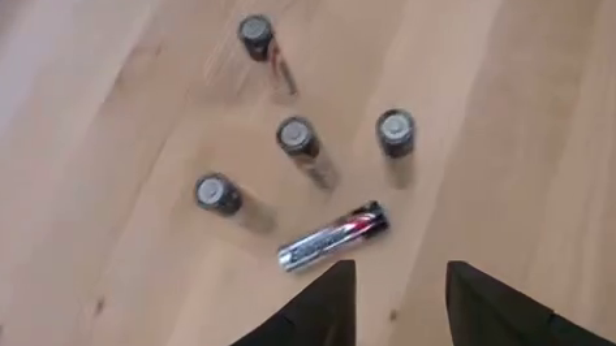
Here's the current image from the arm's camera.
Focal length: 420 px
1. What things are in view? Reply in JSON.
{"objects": ["battery", "battery", "battery", "battery", "battery", "wooden surface", "black gripper fingers"]}
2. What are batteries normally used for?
Powering small electronic devices
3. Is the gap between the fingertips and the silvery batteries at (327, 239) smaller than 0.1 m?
Yes
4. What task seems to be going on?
The gripper seems to be handling small cylinders, perhaps to pick up the one lying down or stand it upright.
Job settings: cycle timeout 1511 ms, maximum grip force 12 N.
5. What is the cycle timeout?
The cycle timeout is 1511 ms.
